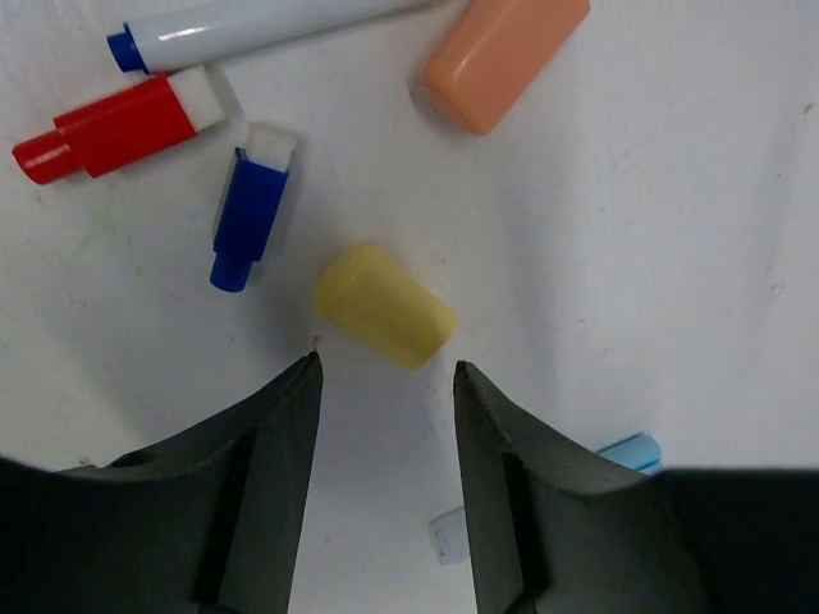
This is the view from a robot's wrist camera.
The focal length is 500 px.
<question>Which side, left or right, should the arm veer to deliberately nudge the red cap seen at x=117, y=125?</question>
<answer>Left.</answer>
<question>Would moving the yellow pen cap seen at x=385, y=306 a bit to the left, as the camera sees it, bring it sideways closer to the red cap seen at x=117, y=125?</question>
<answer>Yes.</answer>
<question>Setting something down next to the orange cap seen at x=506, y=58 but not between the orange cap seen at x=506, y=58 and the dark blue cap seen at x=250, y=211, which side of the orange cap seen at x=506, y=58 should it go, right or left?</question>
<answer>Right.</answer>
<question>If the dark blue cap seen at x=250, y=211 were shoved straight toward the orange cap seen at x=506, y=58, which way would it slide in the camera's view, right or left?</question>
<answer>Right.</answer>
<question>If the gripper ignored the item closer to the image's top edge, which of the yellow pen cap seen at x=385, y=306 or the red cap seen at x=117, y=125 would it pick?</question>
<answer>The yellow pen cap.</answer>
